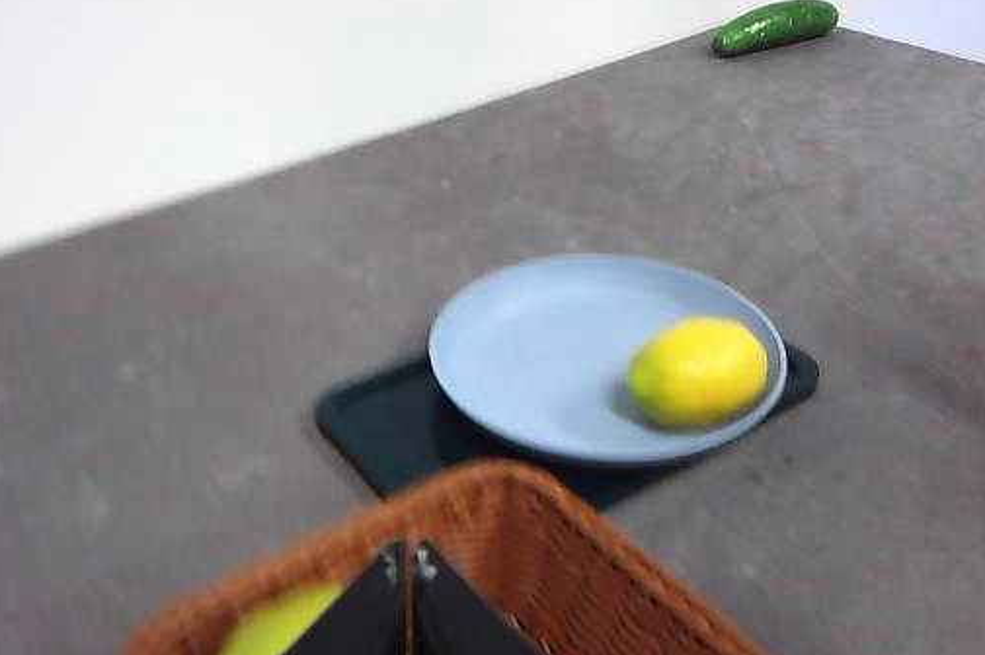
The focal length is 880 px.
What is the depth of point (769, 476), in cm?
46.7
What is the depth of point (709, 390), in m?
0.46
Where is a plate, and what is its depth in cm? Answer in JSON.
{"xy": [543, 344], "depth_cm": 56.5}
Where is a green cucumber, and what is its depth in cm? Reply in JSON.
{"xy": [775, 26], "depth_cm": 96.6}
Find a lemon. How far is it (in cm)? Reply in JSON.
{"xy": [701, 373], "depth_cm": 45.9}
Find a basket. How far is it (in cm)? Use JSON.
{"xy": [630, 609], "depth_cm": 34.5}
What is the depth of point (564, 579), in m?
0.37
